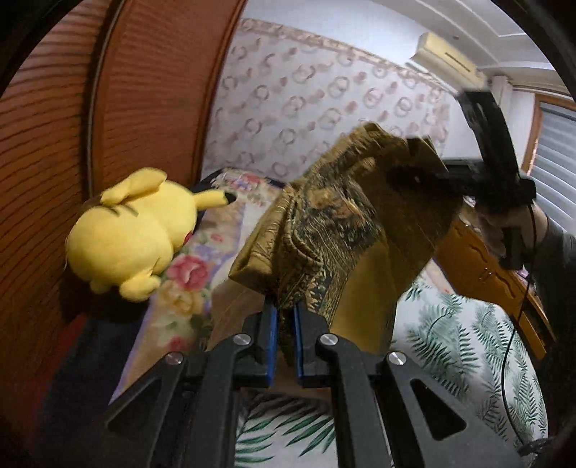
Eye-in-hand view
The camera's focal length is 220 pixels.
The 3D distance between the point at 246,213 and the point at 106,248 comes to 697 mm.
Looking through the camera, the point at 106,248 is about 274 mm away.
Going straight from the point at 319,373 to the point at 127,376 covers 410 mm.
